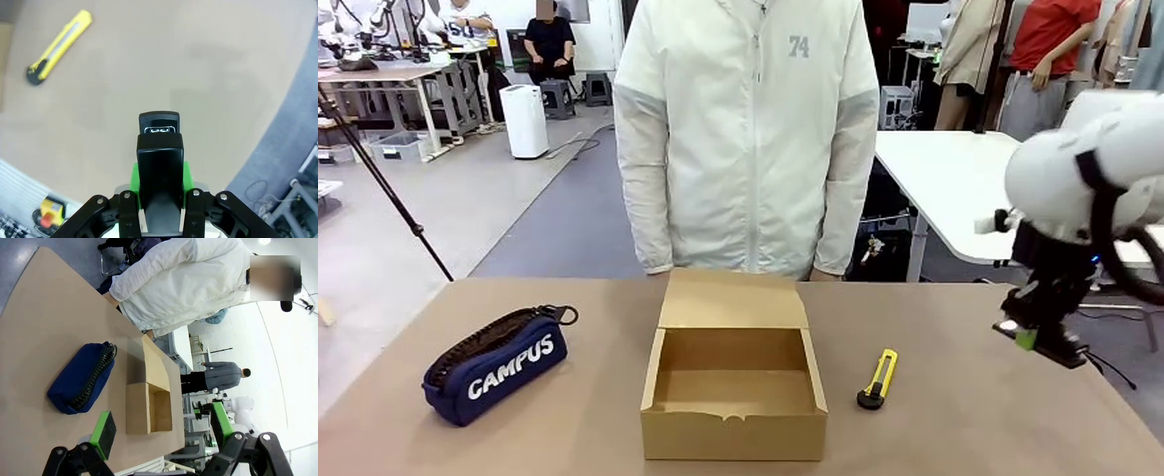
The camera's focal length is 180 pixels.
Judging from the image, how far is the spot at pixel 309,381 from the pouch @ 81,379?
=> 4.88 m
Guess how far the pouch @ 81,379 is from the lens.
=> 0.36 m
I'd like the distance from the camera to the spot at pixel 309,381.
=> 3.30 m
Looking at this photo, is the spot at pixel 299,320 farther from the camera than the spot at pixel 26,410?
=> yes
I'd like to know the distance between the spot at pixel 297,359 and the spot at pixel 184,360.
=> 3.86 m
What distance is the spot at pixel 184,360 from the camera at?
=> 1.52 m
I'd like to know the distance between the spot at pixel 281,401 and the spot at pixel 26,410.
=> 4.63 m
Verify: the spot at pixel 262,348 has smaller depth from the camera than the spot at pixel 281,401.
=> no
